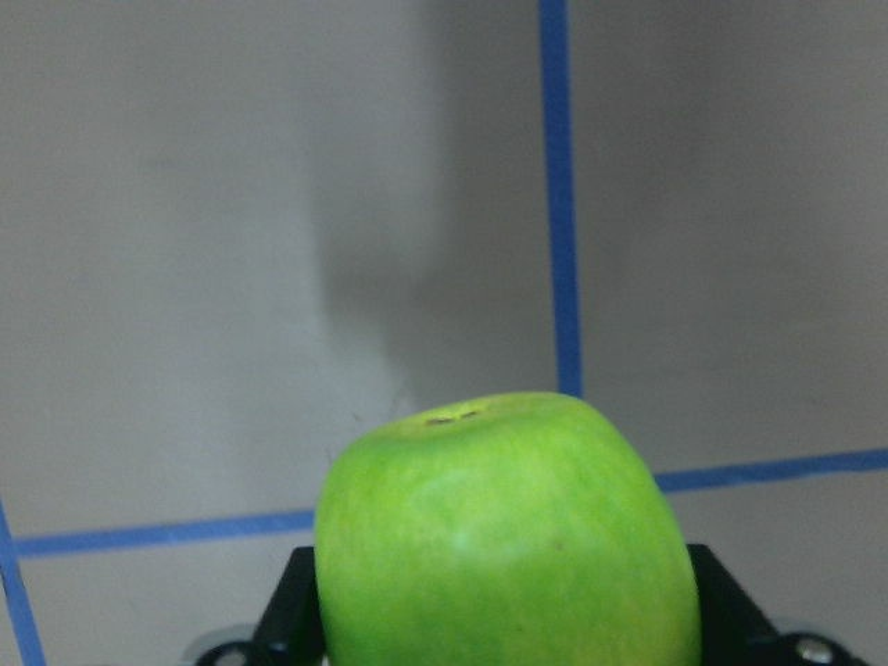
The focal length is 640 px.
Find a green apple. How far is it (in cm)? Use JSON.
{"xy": [494, 530], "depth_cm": 12.3}
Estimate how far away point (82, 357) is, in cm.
24.5
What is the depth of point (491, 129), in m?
0.225
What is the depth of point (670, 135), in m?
0.227
